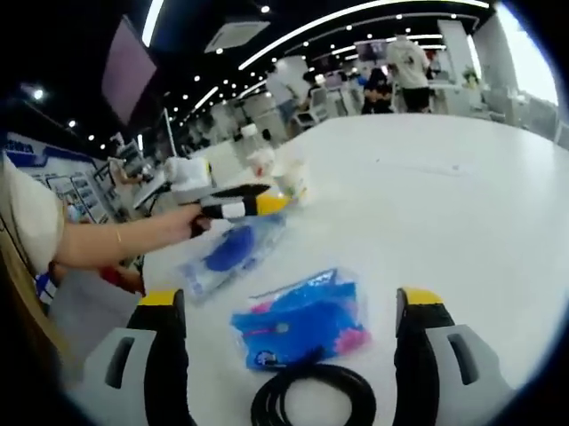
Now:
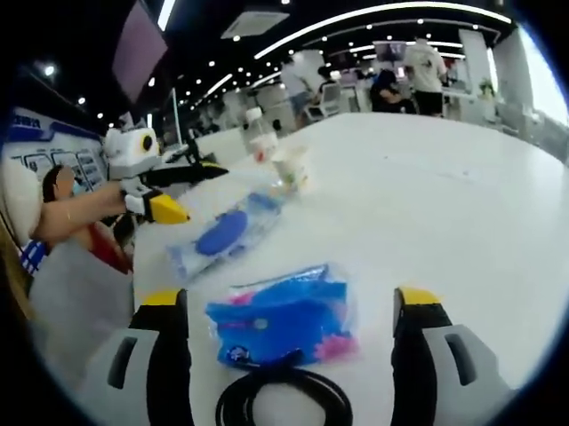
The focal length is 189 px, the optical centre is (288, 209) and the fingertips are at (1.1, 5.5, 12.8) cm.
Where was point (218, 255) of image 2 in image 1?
[232, 269]
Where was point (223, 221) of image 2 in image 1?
[231, 237]
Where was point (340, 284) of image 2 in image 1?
[350, 284]
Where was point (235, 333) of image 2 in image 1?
[259, 339]
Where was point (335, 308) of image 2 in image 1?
[347, 305]
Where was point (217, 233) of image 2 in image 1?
[227, 249]
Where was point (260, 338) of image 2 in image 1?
[283, 341]
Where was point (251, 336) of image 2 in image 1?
[274, 340]
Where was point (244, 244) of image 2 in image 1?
[256, 257]
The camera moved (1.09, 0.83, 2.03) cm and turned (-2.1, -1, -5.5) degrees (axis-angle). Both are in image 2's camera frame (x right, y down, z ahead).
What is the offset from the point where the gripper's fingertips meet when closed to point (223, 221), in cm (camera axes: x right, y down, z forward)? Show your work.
In image 1: (231, 237)
Lens distortion: small
Corrected for the turn = (231, 237) rotated by (2.1, 1, 5.5) degrees = (233, 224)
Disparity in x = 233 - 223 = 10 px
Pixels from centre = 233 - 288 = -55 px
Depth = (focal length * move right - pixels from centre * move ahead) / disparity = (189 * 1.09 - (-55) * 2.03) / 10 = (206.01 - (-111.65)) / 10 = 317.66 / 10 = 31.8 cm
Right of the camera ~ -11.3 cm
Down from the camera ~ 2.1 cm
Offset = (right, down, depth) - fingertips = (-11.3, 2.1, 31.8) - (1.1, 5.5, 12.8) = (-12.4, -3.4, 19.0) cm
Between the fingers? no
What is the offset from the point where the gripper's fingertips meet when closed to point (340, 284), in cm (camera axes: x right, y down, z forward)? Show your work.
In image 1: (350, 284)
Lens distortion: small
Corrected for the turn = (350, 284) rotated by (2.1, 1, 5.5) degrees = (346, 282)
Disparity in x = 346 - 340 = 6 px, too small to triangulate
Estimated depth ~ 14.0 cm
Right of the camera ~ 4.3 cm
Down from the camera ~ 6.1 cm
Offset = (right, down, depth) - fingertips = (4.3, 6.1, 14.0) - (1.1, 5.5, 12.8) = (3.2, 0.6, 1.2) cm
Between the fingers? maybe
